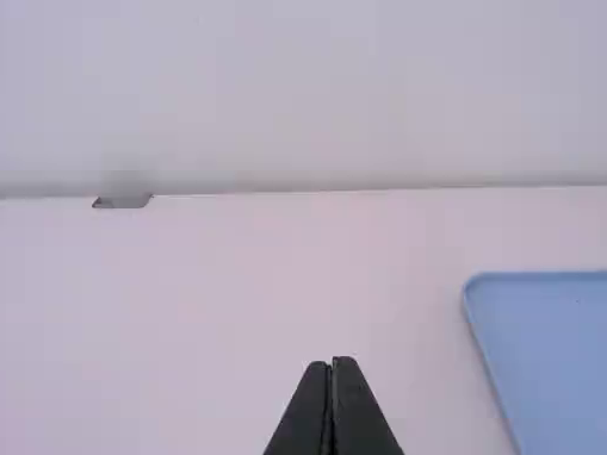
Prompt: How far from the camera would you say the spot at (251, 416) is? Tell me briefly.
Response: About 31.9 centimeters from the camera.

Prompt: For this image, determine the depth of the spot at (298, 286). Answer in a sentence.
Response: That's 43.0 centimeters.

Prompt: What's the z-distance of the spot at (256, 392) from the camera? Answer in a sentence.
Response: I'd say 33.5 centimeters.

Prompt: Seen from the camera, which is farther off, the spot at (224, 295) or the spot at (239, 35)? Answer in a sentence.
Response: I think the spot at (239, 35).

Prompt: distance from camera to the spot at (203, 294)? Answer in a sentence.
Response: It's roughly 42.7 centimeters from the lens.

Prompt: how far away is the spot at (425, 85) from the camera in this shot
Answer in a sentence.
Response: The camera is 53.5 centimeters from the spot at (425, 85).

Prompt: How far is the spot at (256, 392) from the spot at (251, 416)? Tell me briefly.
Response: ~1.9 centimeters

